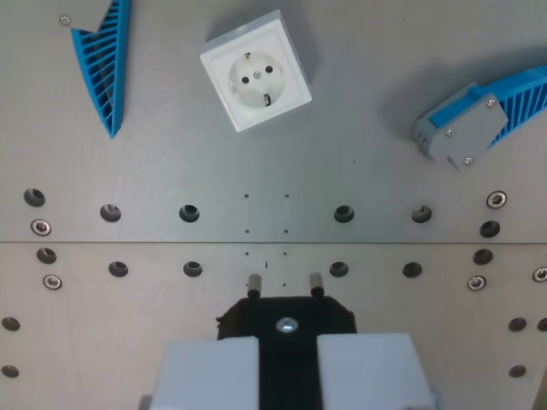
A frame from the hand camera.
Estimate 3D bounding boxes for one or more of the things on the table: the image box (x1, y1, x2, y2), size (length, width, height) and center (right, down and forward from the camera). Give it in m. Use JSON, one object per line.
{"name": "white power socket", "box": [201, 10, 312, 132], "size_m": [0.063, 0.061, 0.052], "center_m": [-0.012, -0.102, 0.386]}

